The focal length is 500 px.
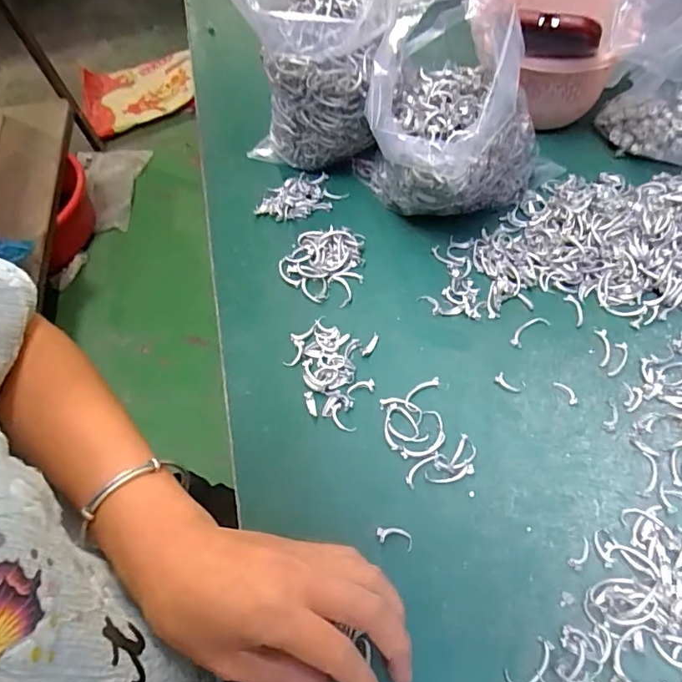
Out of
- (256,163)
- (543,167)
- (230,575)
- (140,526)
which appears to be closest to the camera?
(230,575)

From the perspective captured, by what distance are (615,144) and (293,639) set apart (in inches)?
18.87

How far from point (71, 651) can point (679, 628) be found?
11.38 inches

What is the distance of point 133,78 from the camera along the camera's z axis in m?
1.899

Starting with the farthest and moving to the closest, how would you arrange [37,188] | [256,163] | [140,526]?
[37,188], [256,163], [140,526]

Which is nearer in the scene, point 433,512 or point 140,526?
point 140,526

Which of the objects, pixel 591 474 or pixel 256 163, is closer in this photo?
pixel 591 474

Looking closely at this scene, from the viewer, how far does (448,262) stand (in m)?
0.414

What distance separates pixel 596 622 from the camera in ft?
0.870

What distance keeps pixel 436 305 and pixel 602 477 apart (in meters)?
0.167

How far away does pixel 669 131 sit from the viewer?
43.7 centimetres

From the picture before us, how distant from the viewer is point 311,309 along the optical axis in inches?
15.92

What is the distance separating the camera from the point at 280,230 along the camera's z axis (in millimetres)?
457

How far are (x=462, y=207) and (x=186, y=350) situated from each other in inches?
41.01

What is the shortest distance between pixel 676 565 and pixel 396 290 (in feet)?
0.853

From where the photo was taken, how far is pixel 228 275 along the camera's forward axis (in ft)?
1.436

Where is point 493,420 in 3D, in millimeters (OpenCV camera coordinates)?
(105, 54, 337)

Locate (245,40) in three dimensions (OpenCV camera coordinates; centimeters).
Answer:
(-14.2, -45.3, 76.3)

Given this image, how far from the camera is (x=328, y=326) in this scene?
392 millimetres

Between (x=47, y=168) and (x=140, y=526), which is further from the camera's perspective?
(x=47, y=168)

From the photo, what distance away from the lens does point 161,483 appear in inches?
11.54

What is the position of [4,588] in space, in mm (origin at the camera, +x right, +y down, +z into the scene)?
(-110, 81, 174)

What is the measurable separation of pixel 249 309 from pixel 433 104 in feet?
0.705
